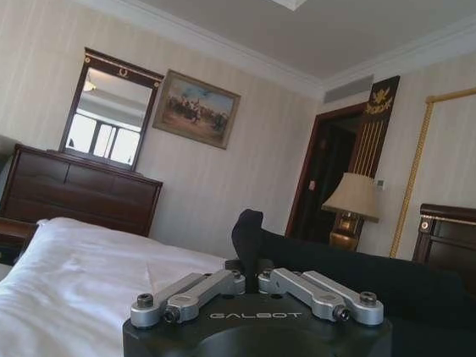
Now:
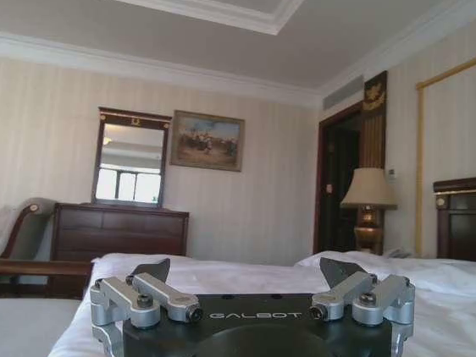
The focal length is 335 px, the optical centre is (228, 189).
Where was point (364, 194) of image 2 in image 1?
[348, 200]
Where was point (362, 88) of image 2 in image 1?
[370, 89]
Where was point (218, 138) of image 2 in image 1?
[208, 109]
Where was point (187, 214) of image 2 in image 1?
[161, 184]
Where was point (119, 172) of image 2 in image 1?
[98, 122]
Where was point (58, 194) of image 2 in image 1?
[23, 134]
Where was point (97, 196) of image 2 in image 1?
[67, 145]
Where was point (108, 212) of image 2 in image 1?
[76, 166]
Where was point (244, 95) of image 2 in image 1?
[245, 69]
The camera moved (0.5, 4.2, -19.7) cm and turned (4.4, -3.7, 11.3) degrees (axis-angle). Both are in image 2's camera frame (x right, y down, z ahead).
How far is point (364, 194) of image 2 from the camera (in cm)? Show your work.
In image 1: (348, 200)
Lens distortion: small
Corrected for the turn = (348, 200) rotated by (-4.4, 3.7, -11.3) degrees = (376, 200)
Shift in x = 376 - 364 = 12 px
Pixels from centre = 376 - 228 = 148 px
Depth = (focal length * move right - pixels from centre * move ahead) / shift = (335 * 0.5 - 148 * (-19.7)) / 12 = (167.5 - (-2915.6)) / 12 = 3083.1 / 12 = 256.9 cm
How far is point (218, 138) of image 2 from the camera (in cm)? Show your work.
In image 1: (208, 109)
Lens distortion: small
Corrected for the turn = (208, 109) rotated by (-4.4, 3.7, -11.3) degrees = (217, 139)
Shift in x = 217 - 218 = -1 px, too small to triangulate
Depth: about 372.9 cm
